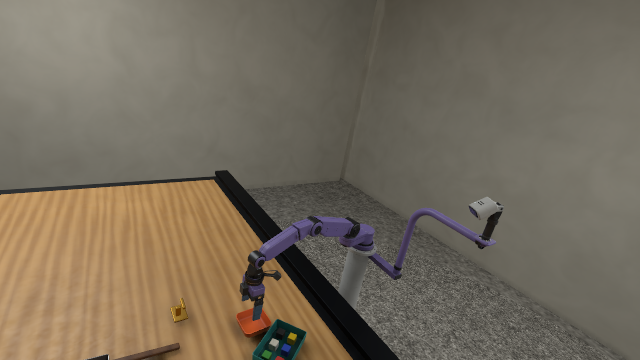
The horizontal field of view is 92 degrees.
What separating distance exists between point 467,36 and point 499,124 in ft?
3.45

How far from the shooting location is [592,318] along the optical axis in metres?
2.72

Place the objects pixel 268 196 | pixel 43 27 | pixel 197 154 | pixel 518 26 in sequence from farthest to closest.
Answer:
pixel 268 196
pixel 197 154
pixel 518 26
pixel 43 27

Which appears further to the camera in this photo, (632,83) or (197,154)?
(197,154)

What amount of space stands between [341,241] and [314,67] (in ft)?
10.62

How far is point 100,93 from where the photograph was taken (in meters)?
3.01

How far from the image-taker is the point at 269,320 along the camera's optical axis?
1207 mm

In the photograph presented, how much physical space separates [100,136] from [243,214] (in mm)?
2170

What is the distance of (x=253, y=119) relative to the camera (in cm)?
398.5

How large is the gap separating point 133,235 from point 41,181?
2257 mm

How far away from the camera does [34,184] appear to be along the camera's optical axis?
118.01 inches

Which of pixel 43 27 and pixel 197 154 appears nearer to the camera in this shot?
pixel 43 27

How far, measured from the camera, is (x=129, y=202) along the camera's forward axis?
1.89 m

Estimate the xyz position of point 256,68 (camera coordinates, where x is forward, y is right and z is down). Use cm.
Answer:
(375.0, -76.2, -133.9)

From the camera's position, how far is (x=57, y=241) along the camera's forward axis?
4.796 ft

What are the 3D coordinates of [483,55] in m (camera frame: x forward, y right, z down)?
(3.314, 1.735, -1.321)

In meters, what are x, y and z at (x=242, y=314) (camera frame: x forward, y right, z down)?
(1.223, -0.303, 0.527)

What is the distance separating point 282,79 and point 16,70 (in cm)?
250.9

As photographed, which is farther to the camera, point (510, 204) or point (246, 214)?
point (510, 204)

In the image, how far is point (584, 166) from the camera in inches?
105.92

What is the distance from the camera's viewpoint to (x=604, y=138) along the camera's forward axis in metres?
2.57

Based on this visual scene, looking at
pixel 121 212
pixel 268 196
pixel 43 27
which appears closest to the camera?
pixel 121 212

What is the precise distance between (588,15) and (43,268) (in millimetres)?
4017
